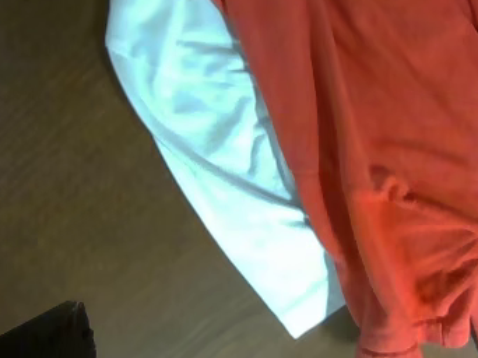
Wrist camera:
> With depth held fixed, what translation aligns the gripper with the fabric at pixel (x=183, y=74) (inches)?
Needs 2.7 in left and 0.3 in up to point at the fabric at pixel (x=183, y=74).
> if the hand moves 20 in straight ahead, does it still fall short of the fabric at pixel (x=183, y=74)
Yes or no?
no
